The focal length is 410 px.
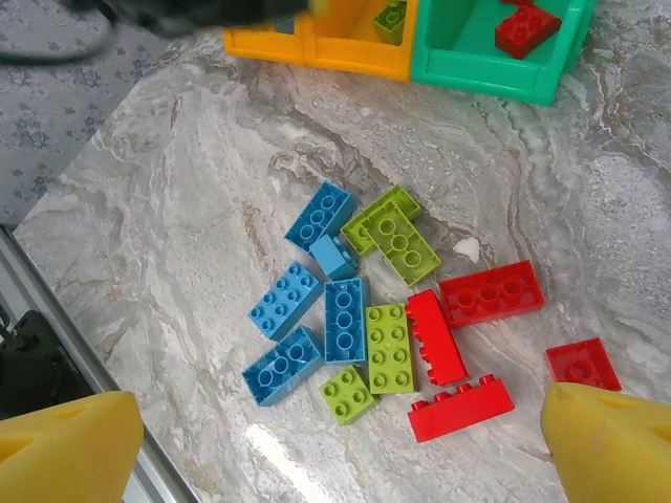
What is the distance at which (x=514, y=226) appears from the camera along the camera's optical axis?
31.5cm

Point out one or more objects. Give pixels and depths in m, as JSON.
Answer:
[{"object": "table", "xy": [189, 157], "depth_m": 0.480}]

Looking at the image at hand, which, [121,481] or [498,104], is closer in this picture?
[121,481]

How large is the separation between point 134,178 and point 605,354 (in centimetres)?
50.9

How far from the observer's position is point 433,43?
0.35 meters

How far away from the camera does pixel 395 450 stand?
0.950 feet

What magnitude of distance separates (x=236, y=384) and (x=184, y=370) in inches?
2.37

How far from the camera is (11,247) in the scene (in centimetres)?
54.8

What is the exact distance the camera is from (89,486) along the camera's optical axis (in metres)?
0.08

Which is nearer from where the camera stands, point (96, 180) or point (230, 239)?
point (230, 239)

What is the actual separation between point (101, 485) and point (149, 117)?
1.797 feet

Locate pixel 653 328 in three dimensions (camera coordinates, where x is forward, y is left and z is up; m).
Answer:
(0.260, -0.203, -0.049)

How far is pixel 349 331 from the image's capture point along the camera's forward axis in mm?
317

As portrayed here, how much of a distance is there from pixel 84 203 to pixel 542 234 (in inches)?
20.79

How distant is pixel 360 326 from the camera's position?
1.037 ft

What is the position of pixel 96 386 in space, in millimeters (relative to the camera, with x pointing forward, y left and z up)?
(408, 241, -135)

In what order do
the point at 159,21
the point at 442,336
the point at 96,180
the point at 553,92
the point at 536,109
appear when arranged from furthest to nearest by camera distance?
the point at 96,180 → the point at 536,109 → the point at 553,92 → the point at 442,336 → the point at 159,21

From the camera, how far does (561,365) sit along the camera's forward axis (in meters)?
0.25
